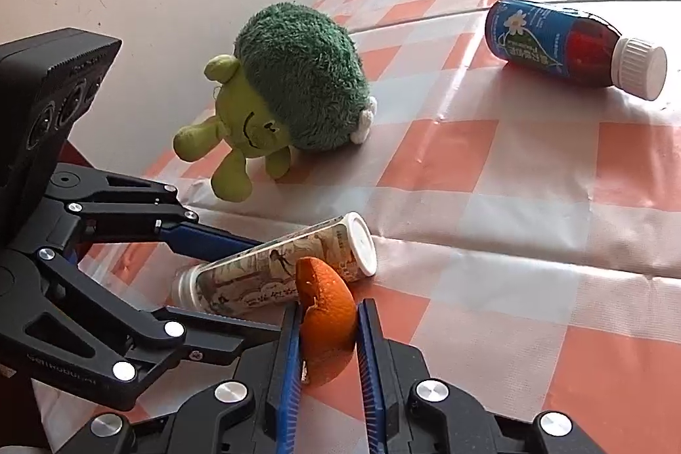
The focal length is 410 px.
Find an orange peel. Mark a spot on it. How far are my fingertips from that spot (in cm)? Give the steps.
Where the fingertips would meet: pixel (331, 328), depth ≈ 12.9 cm
Orange peel: pixel (321, 318), depth ≈ 10.5 cm
Ahead = object depth - fingertip depth = 10.5 - 12.9 = -2.4 cm
Right of the fingertips ≈ -0.3 cm
Down from the fingertips ≈ -1.0 cm
Straight-line distance = sqrt(ahead^2 + right^2 + down^2) = sqrt((-2.4)^2 + (-0.3)^2 + (-1.0)^2) = 2.6 cm
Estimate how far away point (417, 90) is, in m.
0.26
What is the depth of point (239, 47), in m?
0.23
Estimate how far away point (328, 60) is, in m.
0.21
